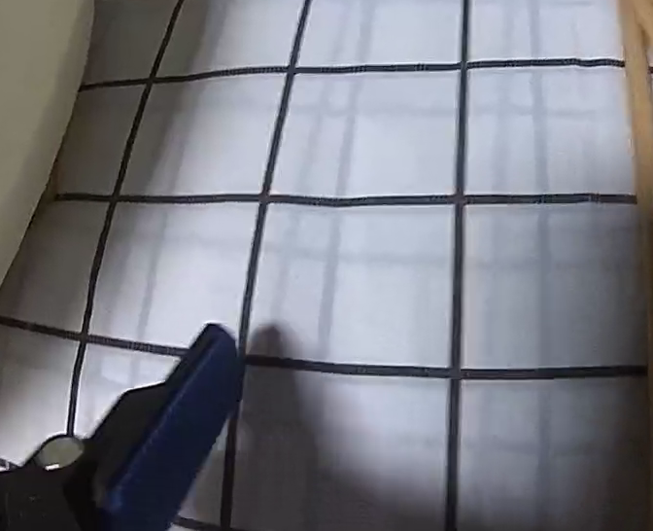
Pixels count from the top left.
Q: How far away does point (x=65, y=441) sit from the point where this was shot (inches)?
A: Around 3.3 in.
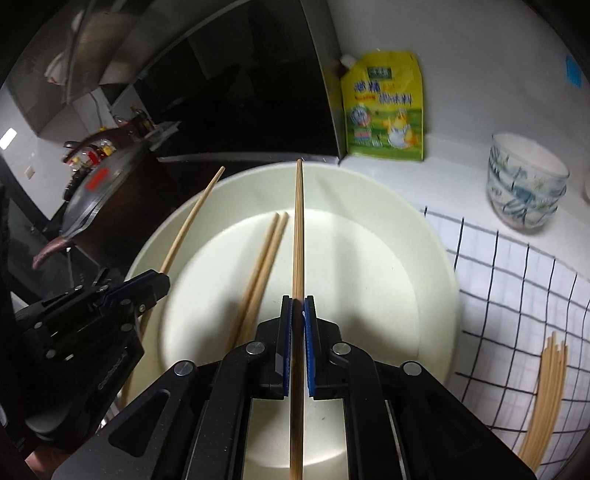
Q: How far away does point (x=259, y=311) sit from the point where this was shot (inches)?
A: Around 7.8 in.
